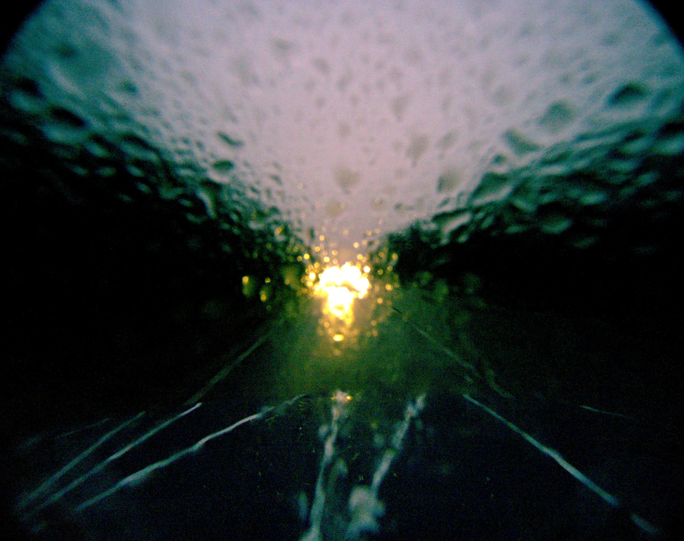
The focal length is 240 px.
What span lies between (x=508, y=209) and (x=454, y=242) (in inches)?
294

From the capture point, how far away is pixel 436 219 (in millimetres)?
36605

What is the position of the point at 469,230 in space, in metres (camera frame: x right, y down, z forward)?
(10.99, -3.70, 20.94)

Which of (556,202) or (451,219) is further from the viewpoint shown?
(451,219)

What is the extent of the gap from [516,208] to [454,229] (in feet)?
30.0

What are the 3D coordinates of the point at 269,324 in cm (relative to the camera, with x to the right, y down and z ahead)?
(-241, 168, 786)

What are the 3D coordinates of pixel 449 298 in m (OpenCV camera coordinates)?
(5.76, 1.35, 13.01)

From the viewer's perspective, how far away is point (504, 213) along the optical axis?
55.7 ft

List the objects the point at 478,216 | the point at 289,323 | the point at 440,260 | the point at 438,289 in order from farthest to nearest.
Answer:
1. the point at 440,260
2. the point at 478,216
3. the point at 438,289
4. the point at 289,323

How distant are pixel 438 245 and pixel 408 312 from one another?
2051 cm

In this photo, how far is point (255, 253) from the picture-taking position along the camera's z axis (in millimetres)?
20570

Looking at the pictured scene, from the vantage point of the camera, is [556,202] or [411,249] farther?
[411,249]

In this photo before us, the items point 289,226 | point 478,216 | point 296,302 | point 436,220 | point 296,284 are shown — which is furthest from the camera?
point 289,226

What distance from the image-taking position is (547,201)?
42.9ft

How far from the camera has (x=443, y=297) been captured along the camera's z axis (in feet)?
44.2

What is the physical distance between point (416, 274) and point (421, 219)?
10.1m

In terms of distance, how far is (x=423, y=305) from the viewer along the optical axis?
10789mm

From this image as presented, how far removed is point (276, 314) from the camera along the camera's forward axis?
377 inches

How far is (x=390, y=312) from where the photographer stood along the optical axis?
9.26 m

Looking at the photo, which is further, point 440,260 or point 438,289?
point 440,260

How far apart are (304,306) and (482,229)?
18.2m

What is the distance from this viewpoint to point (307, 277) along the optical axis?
173ft

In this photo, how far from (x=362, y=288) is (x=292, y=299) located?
831cm
